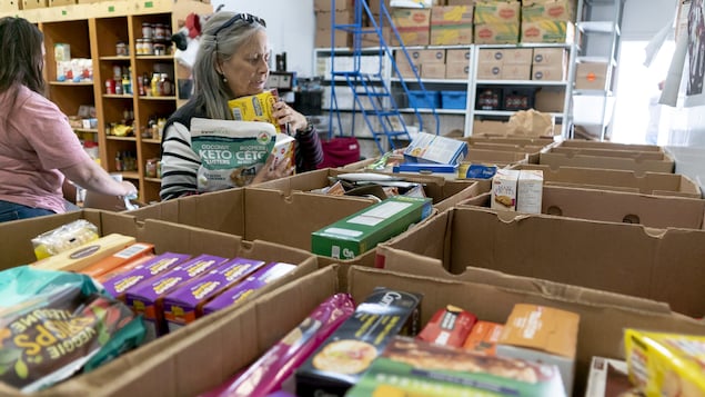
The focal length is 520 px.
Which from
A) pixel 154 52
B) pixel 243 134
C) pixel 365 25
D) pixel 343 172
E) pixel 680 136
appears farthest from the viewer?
pixel 365 25

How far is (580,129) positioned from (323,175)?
6.05 metres

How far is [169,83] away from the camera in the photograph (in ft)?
15.8

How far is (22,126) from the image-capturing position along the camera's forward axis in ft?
6.41

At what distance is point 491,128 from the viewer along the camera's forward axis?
20.0 ft

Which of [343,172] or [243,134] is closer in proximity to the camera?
[243,134]

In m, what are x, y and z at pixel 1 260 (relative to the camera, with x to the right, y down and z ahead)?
(-0.68, 0.12, 1.01)

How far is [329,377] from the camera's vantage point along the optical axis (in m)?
0.55

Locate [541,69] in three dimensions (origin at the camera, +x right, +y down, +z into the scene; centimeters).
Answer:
(213, -145, 586)

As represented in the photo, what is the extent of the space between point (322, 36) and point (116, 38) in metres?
2.71

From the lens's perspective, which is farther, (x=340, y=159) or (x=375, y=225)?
(x=340, y=159)

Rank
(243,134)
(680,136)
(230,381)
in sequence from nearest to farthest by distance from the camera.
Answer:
(230,381) → (243,134) → (680,136)

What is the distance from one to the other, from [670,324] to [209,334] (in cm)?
57

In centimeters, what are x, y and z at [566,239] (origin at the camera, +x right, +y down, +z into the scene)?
(48, 9, 116)

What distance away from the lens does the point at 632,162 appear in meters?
2.22

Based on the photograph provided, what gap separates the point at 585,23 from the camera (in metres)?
6.56

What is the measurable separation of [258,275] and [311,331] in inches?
7.3

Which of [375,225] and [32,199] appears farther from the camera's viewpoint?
[32,199]

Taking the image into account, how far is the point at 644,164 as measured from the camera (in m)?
2.25

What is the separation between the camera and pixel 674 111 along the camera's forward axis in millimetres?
2684

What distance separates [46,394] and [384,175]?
1334mm

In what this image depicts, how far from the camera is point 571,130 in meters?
6.64

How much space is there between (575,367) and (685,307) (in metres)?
0.56
